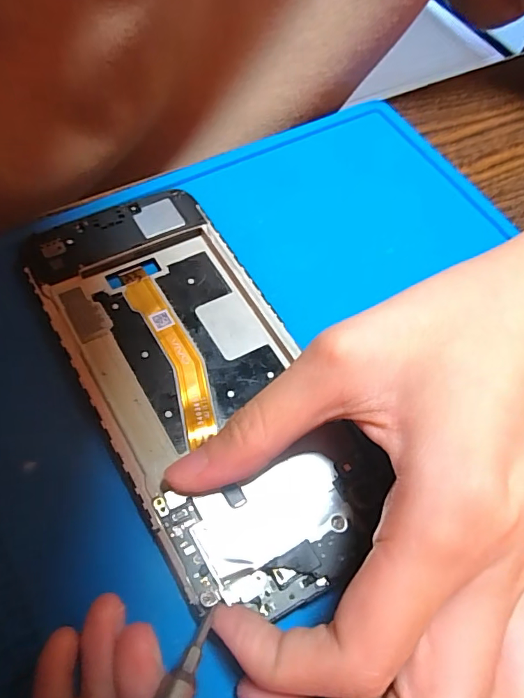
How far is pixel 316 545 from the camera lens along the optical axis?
0.406 feet

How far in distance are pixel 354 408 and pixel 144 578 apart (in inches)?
2.92

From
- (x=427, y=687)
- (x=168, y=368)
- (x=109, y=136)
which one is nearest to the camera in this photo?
(x=427, y=687)

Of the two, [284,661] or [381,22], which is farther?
[381,22]

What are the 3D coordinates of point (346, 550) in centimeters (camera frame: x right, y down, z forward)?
(2.4, 5.7, 12.5)

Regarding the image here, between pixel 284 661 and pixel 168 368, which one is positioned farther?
pixel 168 368

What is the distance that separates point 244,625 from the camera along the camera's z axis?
0.333 feet

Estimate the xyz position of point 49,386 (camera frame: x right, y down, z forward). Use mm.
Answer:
(-69, 13, 143)

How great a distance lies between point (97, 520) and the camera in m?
0.125

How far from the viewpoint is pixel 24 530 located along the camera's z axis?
120 millimetres

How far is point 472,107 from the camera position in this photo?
0.255m

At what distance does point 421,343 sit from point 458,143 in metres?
0.159

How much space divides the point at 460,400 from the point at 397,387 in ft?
0.050

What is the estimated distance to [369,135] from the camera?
0.231 m

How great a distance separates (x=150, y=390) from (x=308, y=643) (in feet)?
0.281

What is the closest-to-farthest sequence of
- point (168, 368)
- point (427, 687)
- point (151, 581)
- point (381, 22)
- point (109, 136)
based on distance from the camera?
point (427, 687), point (151, 581), point (168, 368), point (381, 22), point (109, 136)

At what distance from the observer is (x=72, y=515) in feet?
0.407

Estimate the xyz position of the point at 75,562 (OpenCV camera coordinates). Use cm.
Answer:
(-5.3, 6.1, 11.8)

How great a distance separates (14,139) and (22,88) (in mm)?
22

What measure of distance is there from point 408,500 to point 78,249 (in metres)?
0.136

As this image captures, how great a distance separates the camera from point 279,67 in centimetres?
23.7

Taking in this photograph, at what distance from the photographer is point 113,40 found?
0.704 feet

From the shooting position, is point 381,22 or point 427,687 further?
point 381,22
